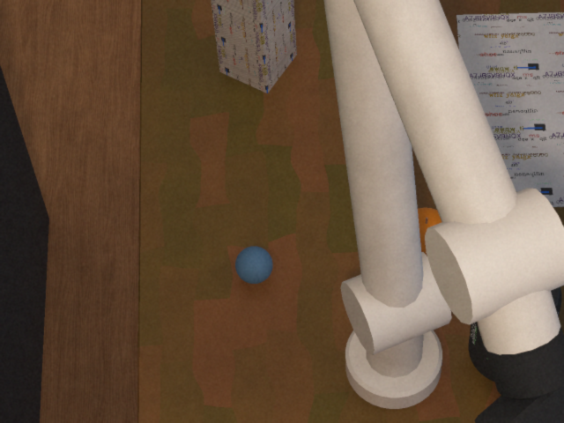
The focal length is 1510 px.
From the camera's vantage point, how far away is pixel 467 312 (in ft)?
3.75

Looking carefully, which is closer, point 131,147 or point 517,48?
point 517,48

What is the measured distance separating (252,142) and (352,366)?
0.35 metres

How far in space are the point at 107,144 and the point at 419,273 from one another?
1.55m

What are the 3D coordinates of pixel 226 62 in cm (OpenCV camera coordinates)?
(-6.9, -18.5, 187.2)

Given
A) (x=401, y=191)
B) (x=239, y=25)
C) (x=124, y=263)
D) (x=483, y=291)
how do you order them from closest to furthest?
1. (x=483, y=291)
2. (x=401, y=191)
3. (x=239, y=25)
4. (x=124, y=263)

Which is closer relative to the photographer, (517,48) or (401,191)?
(401,191)

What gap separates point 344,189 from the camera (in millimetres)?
1792

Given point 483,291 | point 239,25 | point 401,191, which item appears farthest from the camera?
point 239,25

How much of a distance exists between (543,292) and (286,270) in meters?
0.61

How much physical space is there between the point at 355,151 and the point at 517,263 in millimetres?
272

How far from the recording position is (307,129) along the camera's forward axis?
1.84 m

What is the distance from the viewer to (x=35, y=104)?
3.01 metres

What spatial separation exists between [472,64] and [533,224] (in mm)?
781

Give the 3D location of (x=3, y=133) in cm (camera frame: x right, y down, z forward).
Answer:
(-45.5, -12.7, 246.1)

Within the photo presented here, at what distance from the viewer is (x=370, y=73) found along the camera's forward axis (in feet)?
4.21

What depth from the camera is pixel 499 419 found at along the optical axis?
3.802 ft

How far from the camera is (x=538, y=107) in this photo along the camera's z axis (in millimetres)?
1845

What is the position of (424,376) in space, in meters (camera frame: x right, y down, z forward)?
(0.152, 0.177, 1.613)

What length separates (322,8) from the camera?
194.9 cm

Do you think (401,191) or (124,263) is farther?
(124,263)

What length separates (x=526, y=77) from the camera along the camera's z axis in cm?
187.2

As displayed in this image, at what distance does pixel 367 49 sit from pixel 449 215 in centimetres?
18.9
